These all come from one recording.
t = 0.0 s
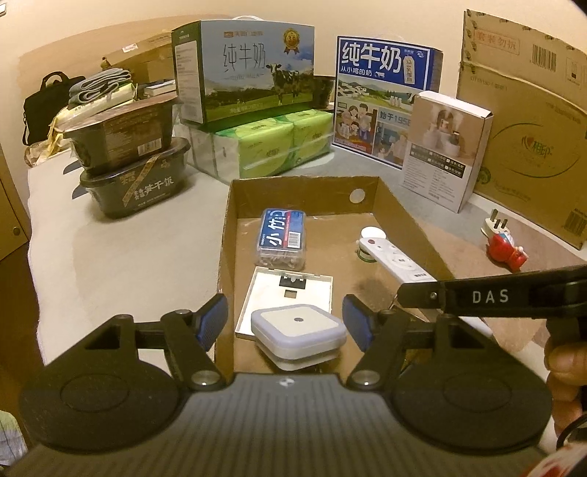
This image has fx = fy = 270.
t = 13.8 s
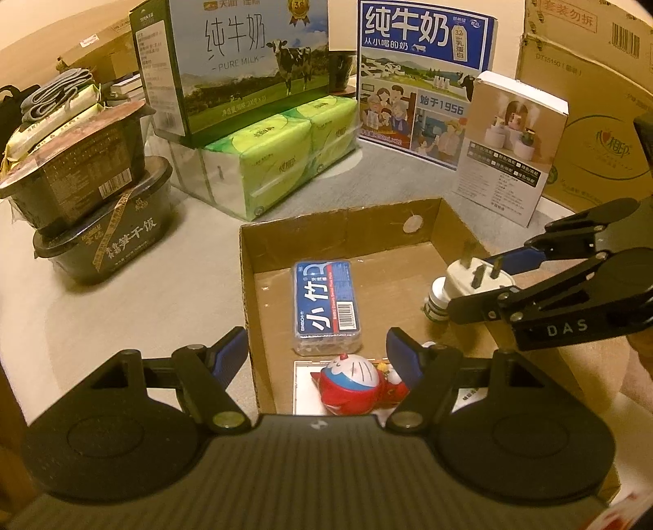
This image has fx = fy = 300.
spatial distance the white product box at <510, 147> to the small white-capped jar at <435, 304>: 24.7 cm
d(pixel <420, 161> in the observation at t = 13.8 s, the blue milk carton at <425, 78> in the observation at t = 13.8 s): 14.7 cm
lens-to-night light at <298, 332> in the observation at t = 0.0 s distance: 18.6 cm
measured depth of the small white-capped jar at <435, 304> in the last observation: 25.3 cm
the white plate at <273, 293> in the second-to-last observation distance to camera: 28.1 cm
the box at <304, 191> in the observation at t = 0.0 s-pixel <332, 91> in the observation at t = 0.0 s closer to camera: the box at <304, 191> in the observation at t = 0.0 s
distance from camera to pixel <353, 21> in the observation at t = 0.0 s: 96.8 cm
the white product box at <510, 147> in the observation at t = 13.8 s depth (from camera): 32.1 cm
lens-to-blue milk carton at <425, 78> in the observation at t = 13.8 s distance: 40.2 cm
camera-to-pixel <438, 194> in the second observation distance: 41.8 cm
